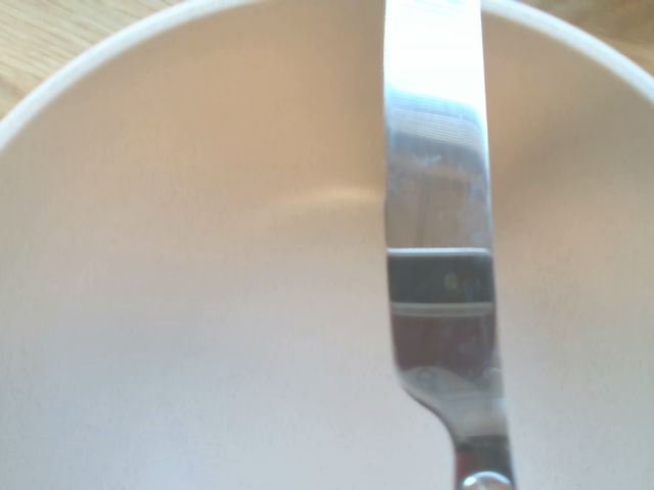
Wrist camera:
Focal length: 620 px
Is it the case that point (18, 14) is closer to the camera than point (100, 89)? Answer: No
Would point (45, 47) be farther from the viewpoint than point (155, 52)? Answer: Yes
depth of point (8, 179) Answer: The camera is 13.7 cm from point (8, 179).
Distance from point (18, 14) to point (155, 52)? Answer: I'd say 14.0 cm.
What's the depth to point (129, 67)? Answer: Roughly 13.5 cm.
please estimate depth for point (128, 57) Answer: Around 13.3 cm.
